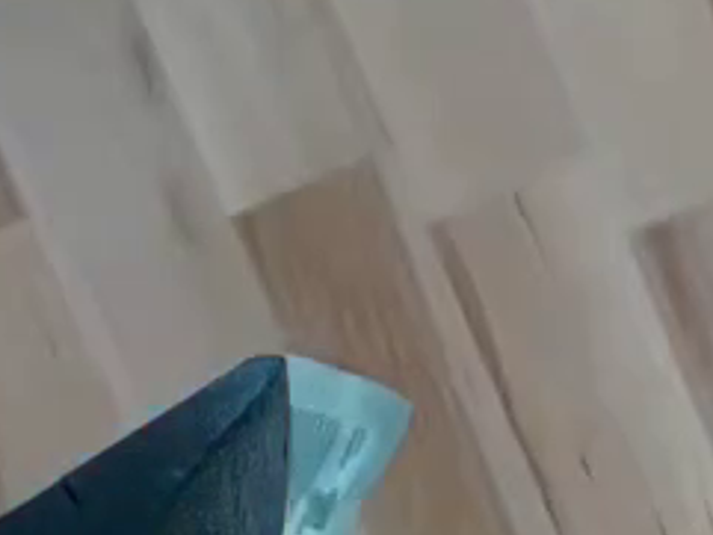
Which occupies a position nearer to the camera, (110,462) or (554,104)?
(110,462)

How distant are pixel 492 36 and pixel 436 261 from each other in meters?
0.06

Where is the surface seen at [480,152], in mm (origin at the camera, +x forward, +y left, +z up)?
(242, -32, 29)

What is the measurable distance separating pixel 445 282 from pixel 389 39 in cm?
6.3

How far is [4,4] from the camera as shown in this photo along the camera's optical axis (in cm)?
23.7

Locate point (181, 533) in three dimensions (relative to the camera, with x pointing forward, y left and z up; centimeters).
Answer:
(7.5, 1.3, -2.0)

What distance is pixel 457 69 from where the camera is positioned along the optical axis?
9.45 inches

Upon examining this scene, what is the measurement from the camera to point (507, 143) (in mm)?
242

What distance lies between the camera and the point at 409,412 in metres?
0.25

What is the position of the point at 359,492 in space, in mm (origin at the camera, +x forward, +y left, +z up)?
(246, -1, -57)

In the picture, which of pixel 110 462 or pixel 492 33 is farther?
pixel 492 33

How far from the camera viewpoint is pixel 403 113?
0.789ft

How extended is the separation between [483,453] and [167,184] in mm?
105

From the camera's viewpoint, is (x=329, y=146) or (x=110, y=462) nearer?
(x=110, y=462)

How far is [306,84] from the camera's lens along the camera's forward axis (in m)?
0.24

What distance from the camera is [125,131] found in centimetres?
24.0

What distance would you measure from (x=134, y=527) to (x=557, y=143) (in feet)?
0.63

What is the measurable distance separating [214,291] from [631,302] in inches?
4.19

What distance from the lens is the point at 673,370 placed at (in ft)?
0.81

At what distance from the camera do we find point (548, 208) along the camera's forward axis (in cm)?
24.3

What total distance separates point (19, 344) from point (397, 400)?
9.4 cm
